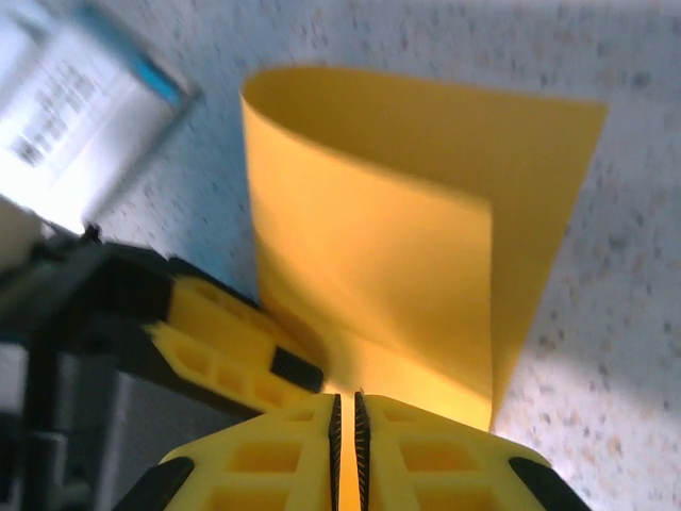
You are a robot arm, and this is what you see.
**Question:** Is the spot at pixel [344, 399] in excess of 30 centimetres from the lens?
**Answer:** no

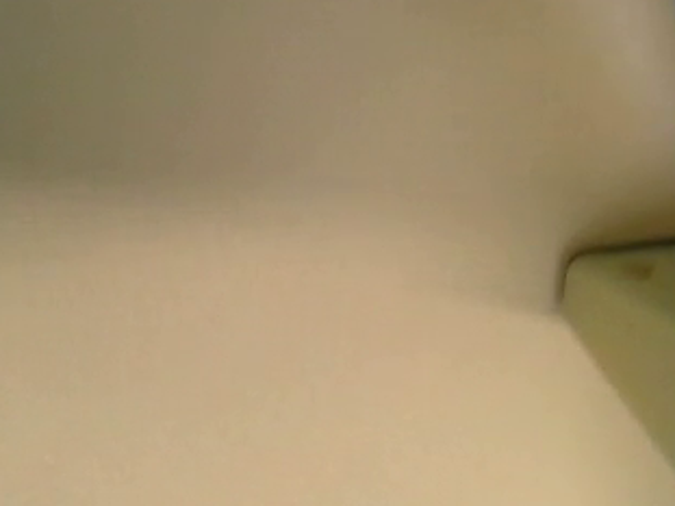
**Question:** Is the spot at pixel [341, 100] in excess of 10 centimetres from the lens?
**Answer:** yes

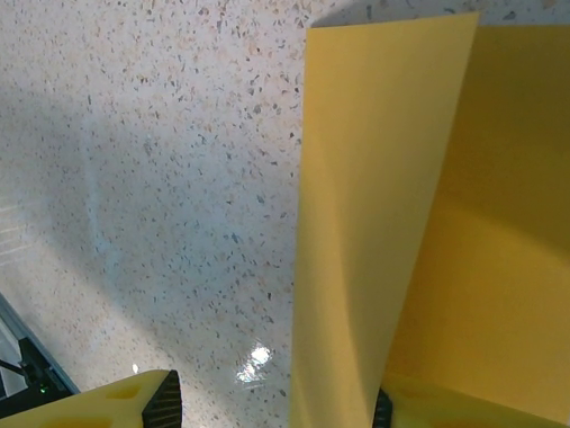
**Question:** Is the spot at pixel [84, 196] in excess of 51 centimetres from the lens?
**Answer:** no

